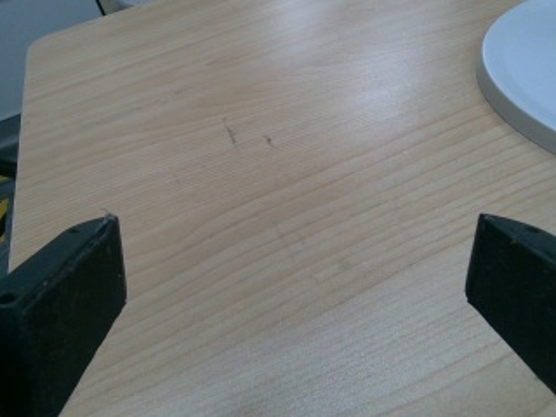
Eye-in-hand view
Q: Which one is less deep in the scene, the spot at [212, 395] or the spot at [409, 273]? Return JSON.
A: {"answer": "spot at [212, 395]"}
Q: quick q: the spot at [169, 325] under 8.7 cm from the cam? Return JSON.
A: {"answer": false}
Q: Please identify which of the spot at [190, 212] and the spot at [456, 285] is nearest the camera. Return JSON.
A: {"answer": "spot at [456, 285]"}
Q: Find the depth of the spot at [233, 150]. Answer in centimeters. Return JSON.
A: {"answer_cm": 24.6}
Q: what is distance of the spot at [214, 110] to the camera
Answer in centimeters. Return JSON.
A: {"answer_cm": 27.5}
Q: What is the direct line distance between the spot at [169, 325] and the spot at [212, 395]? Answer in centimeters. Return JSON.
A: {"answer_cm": 3.9}
